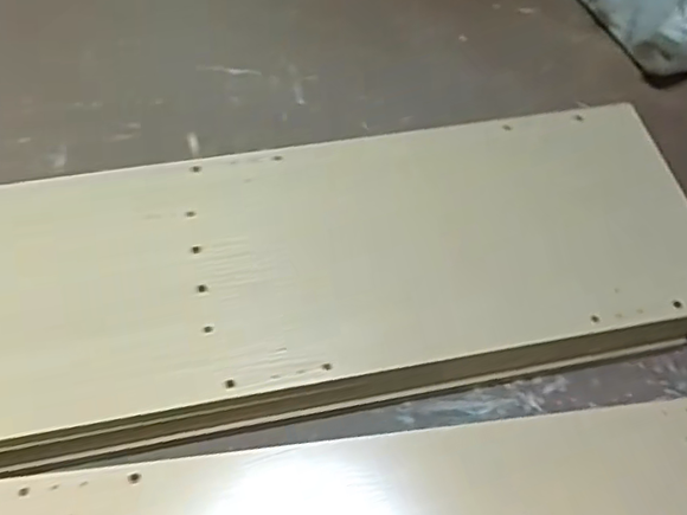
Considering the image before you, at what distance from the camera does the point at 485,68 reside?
0.70m

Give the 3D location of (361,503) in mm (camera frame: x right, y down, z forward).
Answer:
(11, 157, 456)

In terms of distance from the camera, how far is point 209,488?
42.9 centimetres

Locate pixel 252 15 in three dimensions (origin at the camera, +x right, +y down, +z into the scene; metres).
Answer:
(-0.092, -0.244, 0.720)

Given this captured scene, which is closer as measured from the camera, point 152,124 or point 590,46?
point 152,124

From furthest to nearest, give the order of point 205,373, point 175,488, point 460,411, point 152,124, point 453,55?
point 453,55
point 152,124
point 460,411
point 205,373
point 175,488

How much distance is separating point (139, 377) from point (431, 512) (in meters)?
0.21

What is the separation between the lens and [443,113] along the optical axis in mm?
665

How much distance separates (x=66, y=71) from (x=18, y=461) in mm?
358

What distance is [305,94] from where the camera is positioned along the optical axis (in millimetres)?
681

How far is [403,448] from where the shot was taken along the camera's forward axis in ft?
1.52

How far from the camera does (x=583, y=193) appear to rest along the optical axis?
0.55 metres

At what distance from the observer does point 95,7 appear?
26.39 inches

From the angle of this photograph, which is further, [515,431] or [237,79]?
[237,79]

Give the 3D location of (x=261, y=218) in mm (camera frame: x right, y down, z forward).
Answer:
(-62, -29, 536)

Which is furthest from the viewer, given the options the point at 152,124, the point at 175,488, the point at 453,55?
the point at 453,55

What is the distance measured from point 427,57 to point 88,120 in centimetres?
33.0

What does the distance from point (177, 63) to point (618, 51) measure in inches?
17.29

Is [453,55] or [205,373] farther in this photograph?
[453,55]

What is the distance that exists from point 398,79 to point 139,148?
0.26m

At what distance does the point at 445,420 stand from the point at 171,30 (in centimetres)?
44.8

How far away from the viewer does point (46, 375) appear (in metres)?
0.49

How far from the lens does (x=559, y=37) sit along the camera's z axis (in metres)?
0.73
